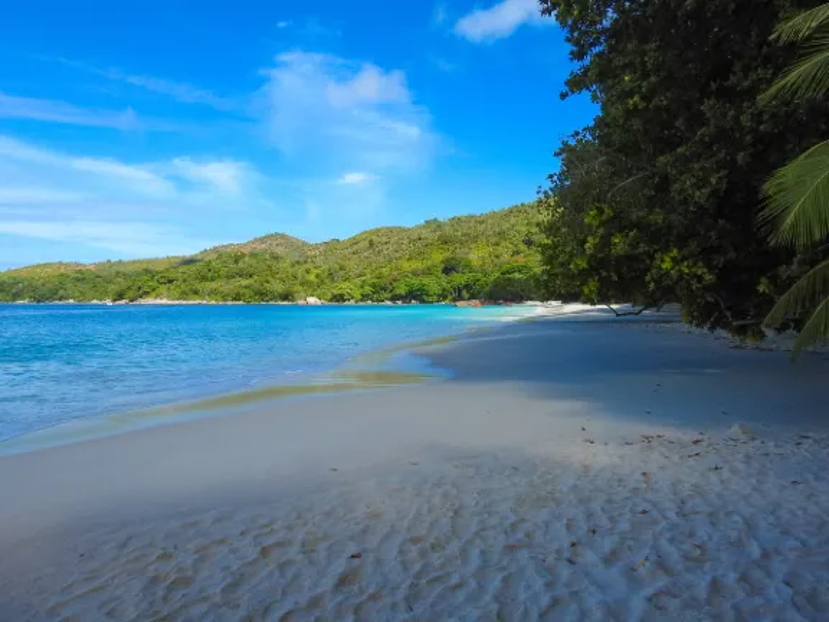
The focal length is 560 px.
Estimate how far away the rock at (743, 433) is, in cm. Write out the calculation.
Endpoints: (728, 430), (756, 436)
True span: about 34.0 cm
Span in pixels = sqrt((756 - 728)^2 + (436 - 430)^2) = 29 px
Distance = focal length * true span / span in pixels = 560 * 34.0 / 29 = 656.6 cm
